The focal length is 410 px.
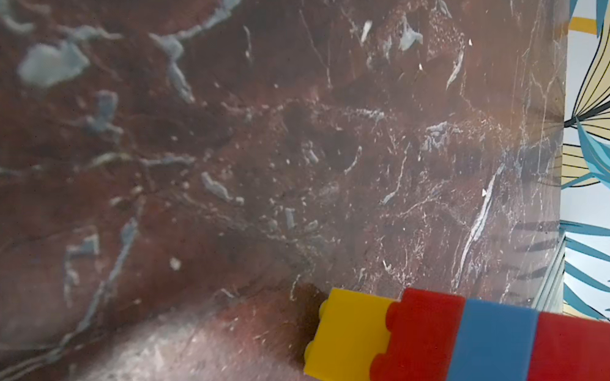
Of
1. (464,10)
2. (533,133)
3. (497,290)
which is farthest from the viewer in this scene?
(533,133)

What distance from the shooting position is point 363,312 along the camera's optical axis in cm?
13.1

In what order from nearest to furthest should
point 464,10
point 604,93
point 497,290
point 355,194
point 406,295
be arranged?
point 406,295 < point 355,194 < point 464,10 < point 497,290 < point 604,93

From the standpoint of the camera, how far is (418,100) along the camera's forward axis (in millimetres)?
217

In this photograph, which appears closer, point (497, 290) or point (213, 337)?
point (213, 337)

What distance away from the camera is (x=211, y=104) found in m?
0.122

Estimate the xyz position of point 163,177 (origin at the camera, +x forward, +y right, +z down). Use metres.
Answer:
(0.110, -0.035, -0.002)

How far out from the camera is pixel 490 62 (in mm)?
301

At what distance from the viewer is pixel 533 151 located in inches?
17.03

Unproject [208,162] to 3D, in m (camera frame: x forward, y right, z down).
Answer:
(0.120, -0.026, -0.006)

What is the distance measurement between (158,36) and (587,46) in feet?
2.099

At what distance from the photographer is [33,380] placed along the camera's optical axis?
8.8 cm

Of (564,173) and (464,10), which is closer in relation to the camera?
(464,10)

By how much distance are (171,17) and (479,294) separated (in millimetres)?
286

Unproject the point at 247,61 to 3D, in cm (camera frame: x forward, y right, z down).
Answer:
(13.1, -1.6, -3.4)

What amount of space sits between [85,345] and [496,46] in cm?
31.6

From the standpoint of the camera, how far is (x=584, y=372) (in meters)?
0.082

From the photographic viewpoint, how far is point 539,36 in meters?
0.416

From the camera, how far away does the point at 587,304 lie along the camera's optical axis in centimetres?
64.5

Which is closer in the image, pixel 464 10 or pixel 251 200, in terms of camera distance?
pixel 251 200

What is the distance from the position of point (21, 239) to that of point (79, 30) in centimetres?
4.2

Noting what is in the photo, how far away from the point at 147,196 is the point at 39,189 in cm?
2.2

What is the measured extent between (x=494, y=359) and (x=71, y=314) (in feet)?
0.323
